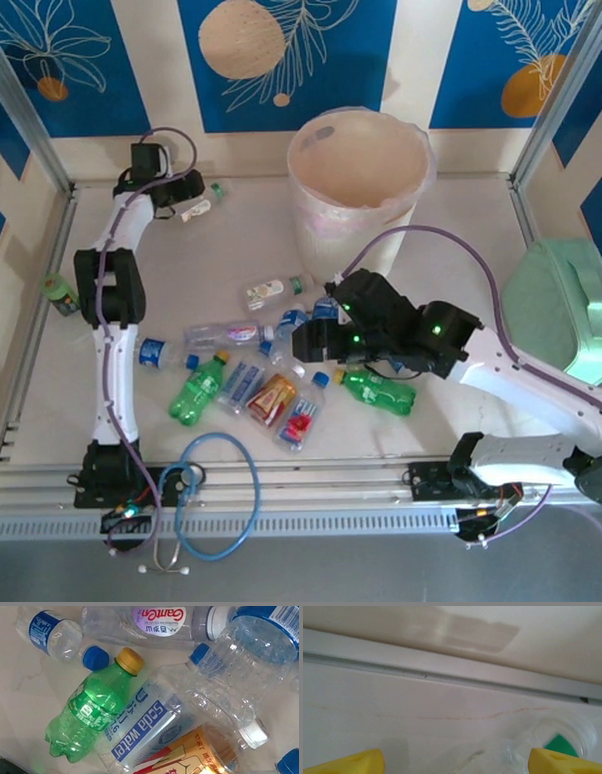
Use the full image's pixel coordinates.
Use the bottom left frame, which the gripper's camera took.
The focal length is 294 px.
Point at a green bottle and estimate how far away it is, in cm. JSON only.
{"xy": [89, 707], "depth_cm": 32.7}
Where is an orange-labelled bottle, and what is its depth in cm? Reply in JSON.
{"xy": [186, 767], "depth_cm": 26.0}
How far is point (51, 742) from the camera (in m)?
0.36
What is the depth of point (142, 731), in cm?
28.7
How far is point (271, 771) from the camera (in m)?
0.27
